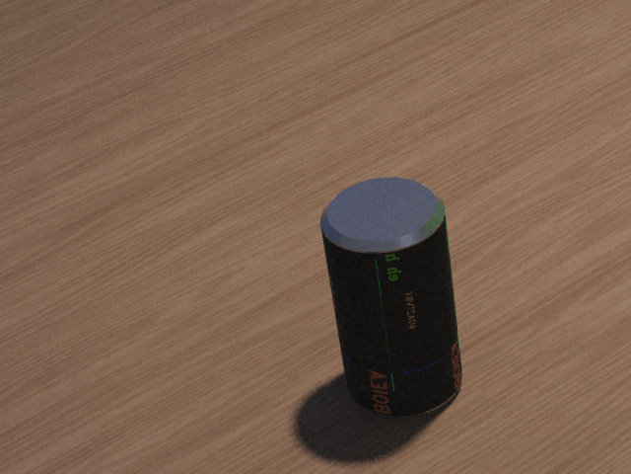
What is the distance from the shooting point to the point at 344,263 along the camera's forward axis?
0.81m

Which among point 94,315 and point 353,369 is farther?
point 94,315

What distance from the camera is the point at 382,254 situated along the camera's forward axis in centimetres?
80.1

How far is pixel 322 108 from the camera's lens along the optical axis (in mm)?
1155

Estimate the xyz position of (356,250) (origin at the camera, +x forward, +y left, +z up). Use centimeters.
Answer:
(80.4, -2.1, -0.7)

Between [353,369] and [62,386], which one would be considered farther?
[62,386]

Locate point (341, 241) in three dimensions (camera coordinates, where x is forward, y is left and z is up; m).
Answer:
(0.809, -0.013, -0.002)

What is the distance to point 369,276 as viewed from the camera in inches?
31.93

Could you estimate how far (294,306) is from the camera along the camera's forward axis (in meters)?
0.97

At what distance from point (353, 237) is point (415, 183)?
5.5 cm

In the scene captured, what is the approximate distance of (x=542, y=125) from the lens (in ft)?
3.59

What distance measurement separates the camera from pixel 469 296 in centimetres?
95.1

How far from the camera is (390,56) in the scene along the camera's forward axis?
3.949 ft

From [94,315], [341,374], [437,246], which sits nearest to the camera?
[437,246]

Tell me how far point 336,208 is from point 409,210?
39 mm

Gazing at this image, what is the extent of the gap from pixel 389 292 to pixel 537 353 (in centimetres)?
12.9

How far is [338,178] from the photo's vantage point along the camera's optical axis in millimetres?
1076

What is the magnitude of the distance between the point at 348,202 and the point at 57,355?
234mm

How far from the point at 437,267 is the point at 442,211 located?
29 mm

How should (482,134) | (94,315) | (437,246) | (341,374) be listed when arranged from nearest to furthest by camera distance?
(437,246)
(341,374)
(94,315)
(482,134)

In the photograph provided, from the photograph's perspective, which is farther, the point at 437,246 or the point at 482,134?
the point at 482,134

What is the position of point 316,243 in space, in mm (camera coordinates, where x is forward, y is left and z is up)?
(1017, -1, -4)
